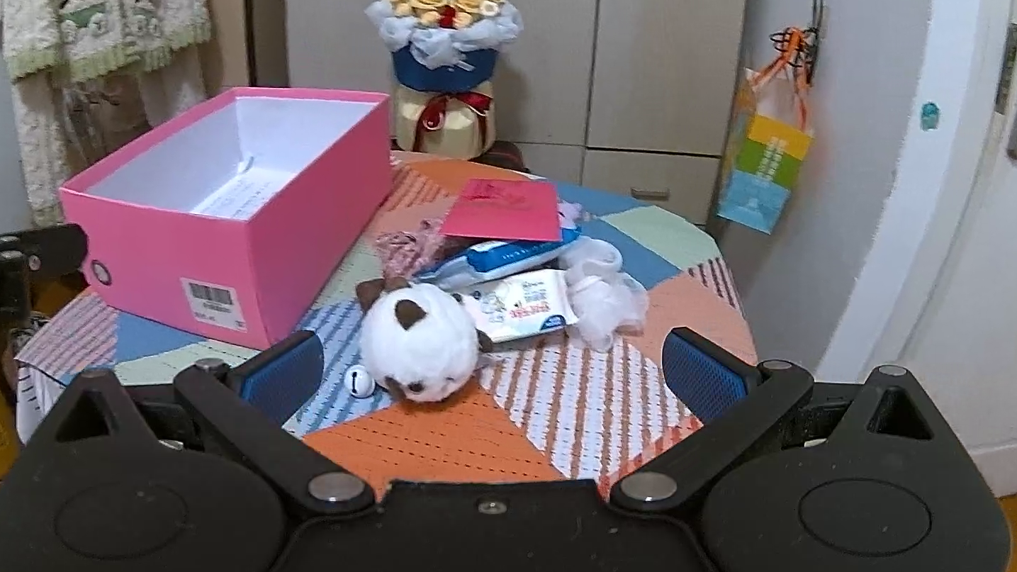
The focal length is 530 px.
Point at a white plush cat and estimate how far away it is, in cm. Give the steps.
Position in the image: (421, 345)
Opposite edges: (359, 342), (479, 344)
Apparent size = sqrt((479 - 359)^2 + (344 - 342)^2) = 120 px
True size: about 7.3 cm
Distance = focal length * true size / apparent size = 530 * 7.3 / 120 = 32.2 cm
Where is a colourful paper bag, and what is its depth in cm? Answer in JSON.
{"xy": [768, 161], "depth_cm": 75.4}
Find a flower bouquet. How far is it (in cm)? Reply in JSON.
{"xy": [446, 54], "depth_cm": 86.0}
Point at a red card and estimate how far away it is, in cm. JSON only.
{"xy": [509, 210], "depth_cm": 43.6}
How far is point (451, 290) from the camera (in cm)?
37.3
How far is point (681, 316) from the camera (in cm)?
42.1
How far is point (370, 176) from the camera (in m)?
0.512
